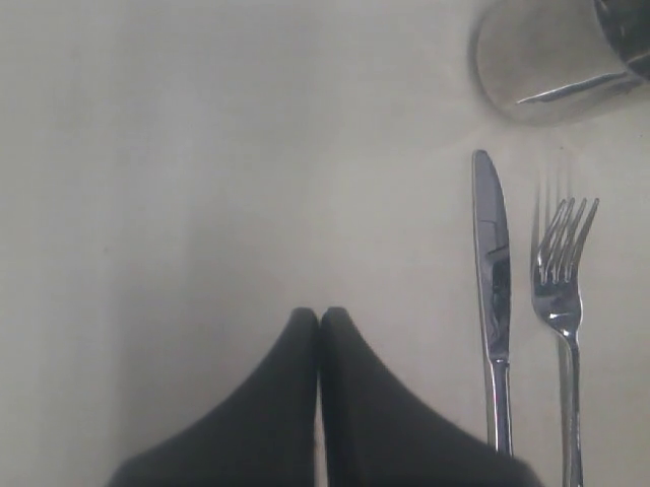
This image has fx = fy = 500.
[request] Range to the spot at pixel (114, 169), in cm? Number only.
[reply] 20.7
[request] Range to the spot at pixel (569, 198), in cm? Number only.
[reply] 25.8
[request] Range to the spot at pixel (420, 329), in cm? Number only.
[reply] 23.6
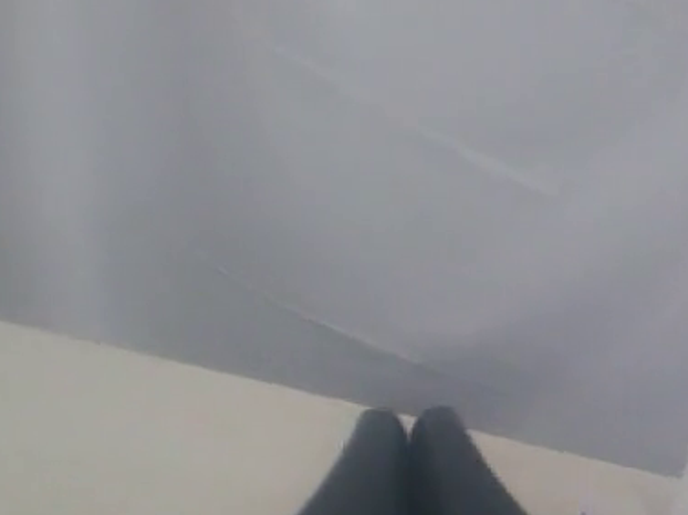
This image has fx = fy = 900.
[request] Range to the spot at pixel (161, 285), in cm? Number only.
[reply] 96.4
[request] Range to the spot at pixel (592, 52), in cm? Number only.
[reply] 95.9
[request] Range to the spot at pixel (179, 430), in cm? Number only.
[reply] 65.4
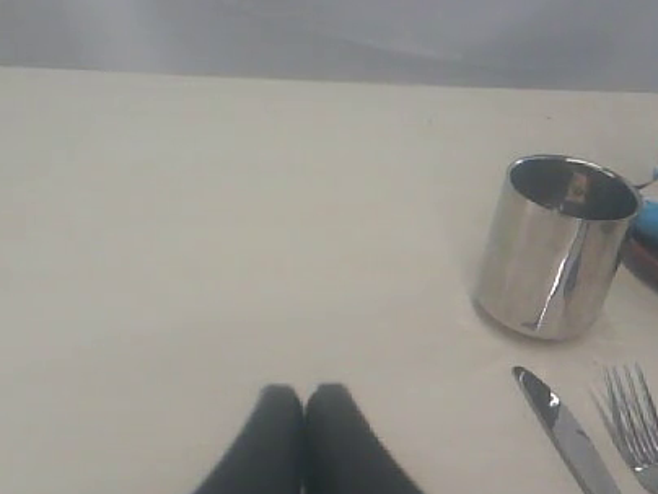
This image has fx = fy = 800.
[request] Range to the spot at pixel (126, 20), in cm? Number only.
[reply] 84.2
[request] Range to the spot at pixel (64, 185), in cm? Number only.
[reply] 49.2
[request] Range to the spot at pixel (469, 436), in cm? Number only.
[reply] 35.4
